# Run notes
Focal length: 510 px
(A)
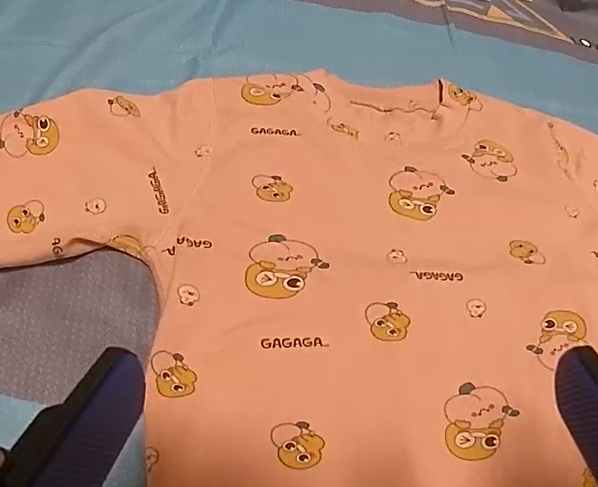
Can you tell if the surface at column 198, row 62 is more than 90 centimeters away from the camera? no
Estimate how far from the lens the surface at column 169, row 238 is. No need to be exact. The distance from the camera to the surface at column 169, row 238 is 29 centimeters.
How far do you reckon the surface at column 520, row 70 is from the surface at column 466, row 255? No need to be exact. Between the surface at column 520, row 70 and the surface at column 466, row 255, the distance is 28 centimeters.
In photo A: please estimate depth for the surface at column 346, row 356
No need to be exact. The z-distance from the camera to the surface at column 346, row 356 is 26 centimeters.
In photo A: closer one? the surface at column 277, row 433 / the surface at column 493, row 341 The nearer to the camera, of the surface at column 277, row 433 and the surface at column 493, row 341, is the surface at column 277, row 433.
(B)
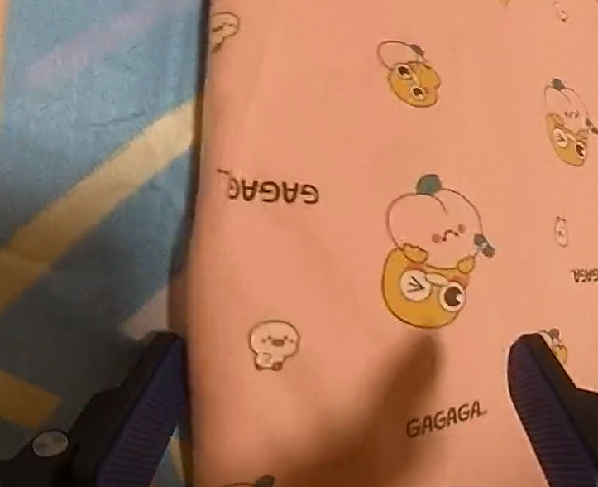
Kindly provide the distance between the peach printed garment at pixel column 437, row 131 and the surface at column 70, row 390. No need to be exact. The Euclidean distance from the peach printed garment at pixel column 437, row 131 to the surface at column 70, row 390 measures 13 centimeters.
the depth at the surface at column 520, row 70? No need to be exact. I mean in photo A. The distance between the camera and the surface at column 520, row 70 comes out to 48 centimeters.
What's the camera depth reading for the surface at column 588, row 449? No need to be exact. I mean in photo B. Measured from the camera, the surface at column 588, row 449 is 7 centimeters away.
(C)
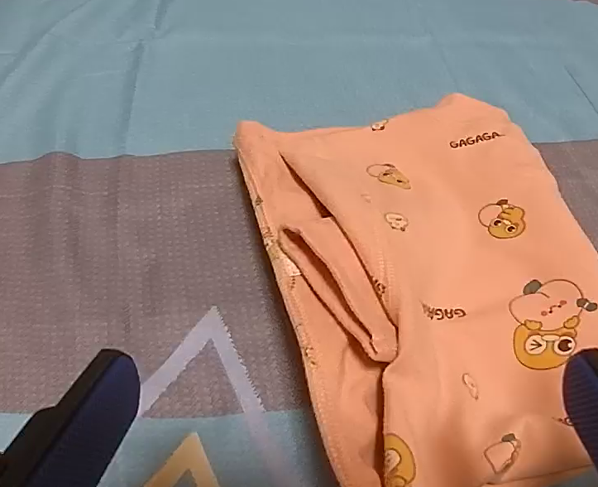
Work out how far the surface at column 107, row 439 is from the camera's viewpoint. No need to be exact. The distance from the camera to the surface at column 107, row 439 is 10 centimeters.
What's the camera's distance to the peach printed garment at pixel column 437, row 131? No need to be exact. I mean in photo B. The range from the camera to the peach printed garment at pixel column 437, row 131 is 16 centimeters.
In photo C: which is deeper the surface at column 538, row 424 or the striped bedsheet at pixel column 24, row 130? Ranking the surface at column 538, row 424 and the striped bedsheet at pixel column 24, row 130 by depth, the farther comes out as the striped bedsheet at pixel column 24, row 130.
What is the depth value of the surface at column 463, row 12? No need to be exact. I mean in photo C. As far as I can tell, the surface at column 463, row 12 is 46 centimeters from the camera.
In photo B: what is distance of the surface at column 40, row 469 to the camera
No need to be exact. As far as I can tell, the surface at column 40, row 469 is 7 centimeters from the camera.
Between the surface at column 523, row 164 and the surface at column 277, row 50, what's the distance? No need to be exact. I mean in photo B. The direct distance between the surface at column 523, row 164 and the surface at column 277, row 50 works out to 11 centimeters.
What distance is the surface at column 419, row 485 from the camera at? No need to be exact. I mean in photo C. Measured from the camera, the surface at column 419, row 485 is 15 centimeters away.
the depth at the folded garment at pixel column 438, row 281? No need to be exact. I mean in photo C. The estimated depth of the folded garment at pixel column 438, row 281 from the camera is 25 centimeters.
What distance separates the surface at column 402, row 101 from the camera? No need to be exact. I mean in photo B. The z-distance from the camera to the surface at column 402, row 101 is 16 centimeters.
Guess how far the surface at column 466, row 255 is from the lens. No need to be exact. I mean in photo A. Looking through the camera, the surface at column 466, row 255 is about 32 centimeters away.
